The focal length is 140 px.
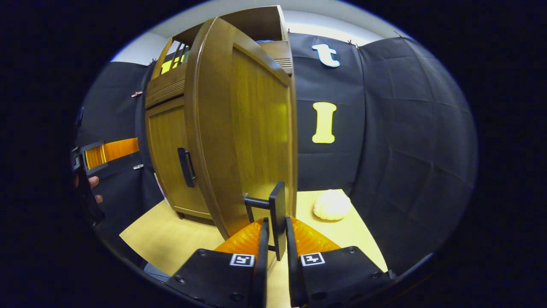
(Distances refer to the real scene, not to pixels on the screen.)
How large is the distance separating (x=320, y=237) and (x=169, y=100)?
0.507 m

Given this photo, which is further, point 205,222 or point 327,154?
point 327,154

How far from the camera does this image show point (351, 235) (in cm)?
43.9

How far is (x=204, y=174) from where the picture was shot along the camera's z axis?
96mm

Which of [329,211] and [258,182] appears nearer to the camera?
[258,182]

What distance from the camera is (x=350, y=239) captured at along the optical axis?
41.2 centimetres

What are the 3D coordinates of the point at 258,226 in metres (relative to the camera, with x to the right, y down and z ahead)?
(-0.015, 0.075, 0.117)

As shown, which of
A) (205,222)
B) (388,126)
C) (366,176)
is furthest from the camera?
(366,176)

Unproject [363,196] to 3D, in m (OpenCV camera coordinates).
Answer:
(0.769, 0.387, 0.955)

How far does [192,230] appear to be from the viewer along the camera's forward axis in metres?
0.450

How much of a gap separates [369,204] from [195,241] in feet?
3.975

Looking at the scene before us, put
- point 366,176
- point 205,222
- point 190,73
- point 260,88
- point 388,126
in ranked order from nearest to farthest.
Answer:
point 190,73
point 260,88
point 205,222
point 388,126
point 366,176

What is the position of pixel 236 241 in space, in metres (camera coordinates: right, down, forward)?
(-0.030, 0.075, 0.086)

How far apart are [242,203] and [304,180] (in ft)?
3.113

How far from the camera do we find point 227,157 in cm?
11.8

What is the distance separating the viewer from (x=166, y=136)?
345mm

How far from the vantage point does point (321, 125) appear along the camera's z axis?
2.962 ft

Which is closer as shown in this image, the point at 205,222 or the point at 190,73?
the point at 190,73

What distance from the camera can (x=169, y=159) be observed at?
0.370m

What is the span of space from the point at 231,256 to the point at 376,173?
1.120 meters

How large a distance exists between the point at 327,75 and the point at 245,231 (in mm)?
1095

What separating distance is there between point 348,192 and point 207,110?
132.8 centimetres

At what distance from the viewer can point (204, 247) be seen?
36.9 centimetres
